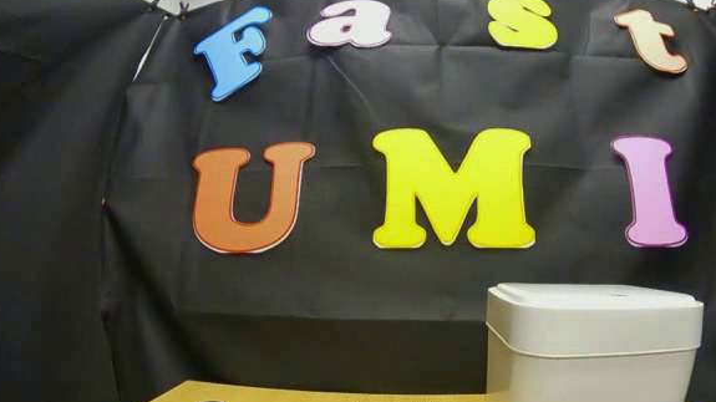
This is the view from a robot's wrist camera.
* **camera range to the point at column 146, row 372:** 76 centimetres
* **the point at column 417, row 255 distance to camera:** 77 centimetres
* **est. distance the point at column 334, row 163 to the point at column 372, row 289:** 32 centimetres
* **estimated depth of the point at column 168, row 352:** 78 centimetres
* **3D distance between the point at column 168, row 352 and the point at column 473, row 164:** 82 centimetres
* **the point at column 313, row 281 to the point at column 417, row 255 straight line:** 22 centimetres
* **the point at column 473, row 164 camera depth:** 82 centimetres
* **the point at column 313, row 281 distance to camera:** 78 centimetres
